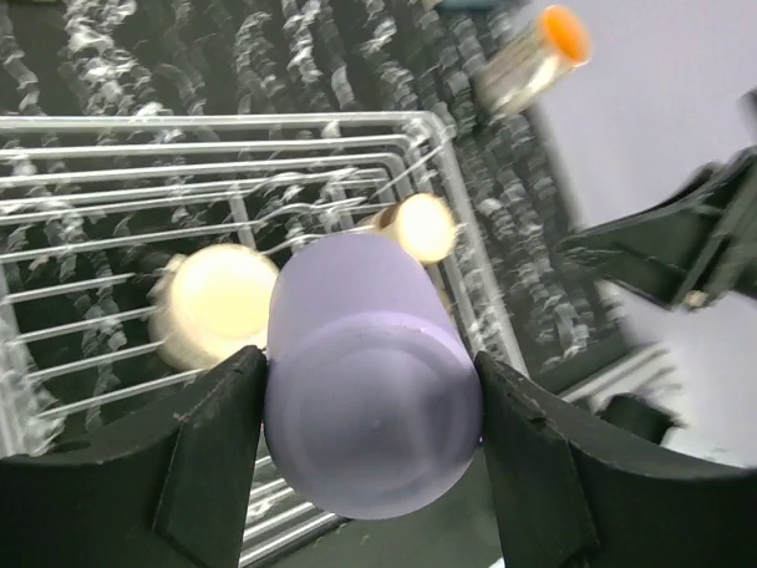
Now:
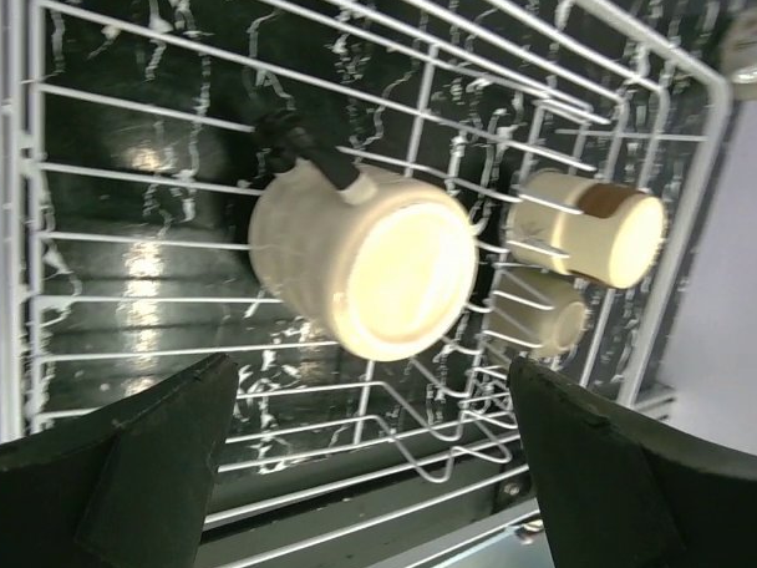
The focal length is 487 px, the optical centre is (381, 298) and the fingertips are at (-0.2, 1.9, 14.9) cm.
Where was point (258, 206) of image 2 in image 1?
[150, 314]
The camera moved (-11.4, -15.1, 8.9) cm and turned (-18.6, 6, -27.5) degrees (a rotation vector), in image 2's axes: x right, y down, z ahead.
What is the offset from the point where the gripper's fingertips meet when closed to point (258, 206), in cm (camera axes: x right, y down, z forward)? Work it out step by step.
In image 1: (150, 314)
Lens distortion: small
With the camera's turn undone = (150, 314) rotated by (18.6, -6, 27.5) degrees = (125, 13)
Parallax in y = 13 - 206 = -193 px
Pixels from centre = 13 - 298 = -285 px
Depth = (focal length · move down - pixels from centre · move ahead) / parallax = (487 · (-15.1) - (-285) · 8.9) / (-193) = (-7353.7 - (-2536.5)) / (-193) = -4817.2 / (-193) = 25.0 cm
Right of the camera = (x - centre x) · depth / focal length = (258 - 381) · 25.0 / 487 = -6.3 cm
Down from the camera = (y - centre y) · depth / focal length = (206 - 298) · 25.0 / 487 = -4.7 cm
From the fingertips = (right, down, depth) - fingertips = (-6.3, -4.7, 25.0) - (-0.2, 1.9, 14.9) = (-6.1, -6.6, 10.1) cm
Would closing now pinch that exact spot? no
